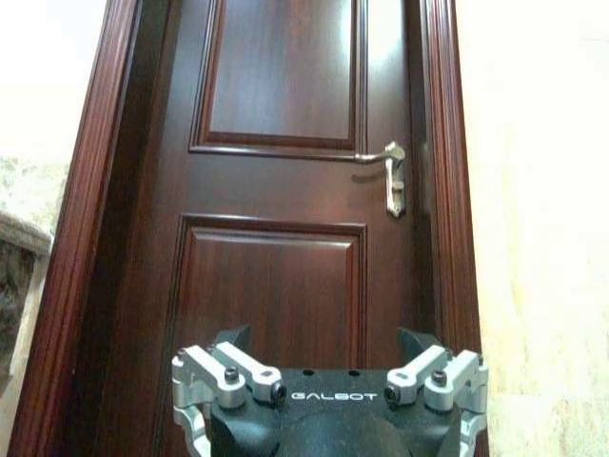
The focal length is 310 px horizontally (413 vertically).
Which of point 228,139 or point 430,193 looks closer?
point 430,193

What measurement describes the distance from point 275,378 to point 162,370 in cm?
63.2

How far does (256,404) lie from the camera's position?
0.394 ft

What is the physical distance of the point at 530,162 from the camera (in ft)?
2.154

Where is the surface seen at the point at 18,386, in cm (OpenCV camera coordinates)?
(-52.3, 20.7, 54.1)

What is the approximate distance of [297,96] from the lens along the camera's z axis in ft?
2.637

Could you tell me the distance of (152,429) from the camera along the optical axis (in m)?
0.622

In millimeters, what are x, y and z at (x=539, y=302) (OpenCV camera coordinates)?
(442, 103, 590)

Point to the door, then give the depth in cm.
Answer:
(326, 335), 66.9 cm

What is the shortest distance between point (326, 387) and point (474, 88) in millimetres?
743

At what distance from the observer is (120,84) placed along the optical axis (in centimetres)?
67.1

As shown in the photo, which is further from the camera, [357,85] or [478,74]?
[357,85]

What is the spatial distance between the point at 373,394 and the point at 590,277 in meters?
0.712

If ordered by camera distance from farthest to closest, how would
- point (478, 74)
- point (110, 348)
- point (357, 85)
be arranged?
point (357, 85) > point (478, 74) > point (110, 348)

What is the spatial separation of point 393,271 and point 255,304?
0.317m

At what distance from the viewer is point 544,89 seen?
2.289 feet

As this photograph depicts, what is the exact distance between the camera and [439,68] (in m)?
0.691

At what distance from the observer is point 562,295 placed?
593mm
